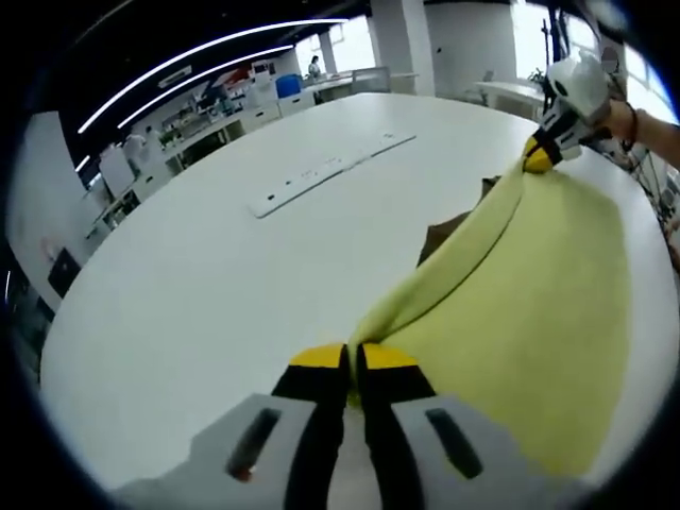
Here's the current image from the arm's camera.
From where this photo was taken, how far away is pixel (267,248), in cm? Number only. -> 21
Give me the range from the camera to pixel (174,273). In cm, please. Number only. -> 22
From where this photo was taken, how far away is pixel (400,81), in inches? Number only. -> 107
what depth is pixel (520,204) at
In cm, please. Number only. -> 18
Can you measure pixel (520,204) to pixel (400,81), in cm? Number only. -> 372
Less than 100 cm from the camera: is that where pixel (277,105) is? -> no
